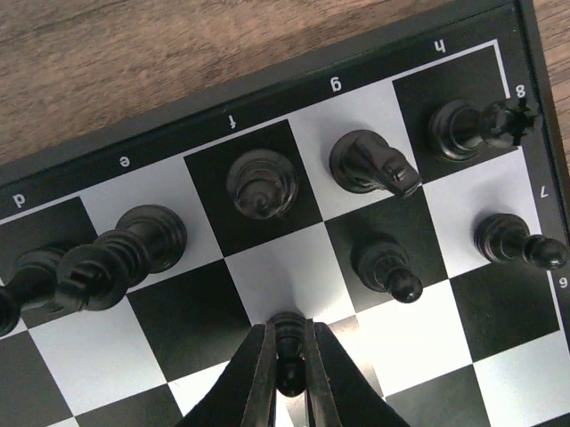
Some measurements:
Question: please estimate depth for the spot at pixel x=30, y=141
Use a full sentence.
Answer: The spot at pixel x=30, y=141 appears at a camera distance of 11.2 cm.

Question: Estimate the camera's range to the spot at pixel x=114, y=43. Use a full sentence.
Answer: The spot at pixel x=114, y=43 lies at roughly 10.9 cm from the camera.

Question: Depth estimate for the spot at pixel x=207, y=229, please. Use a full sentence.
Answer: The spot at pixel x=207, y=229 is at a depth of 10.3 cm.

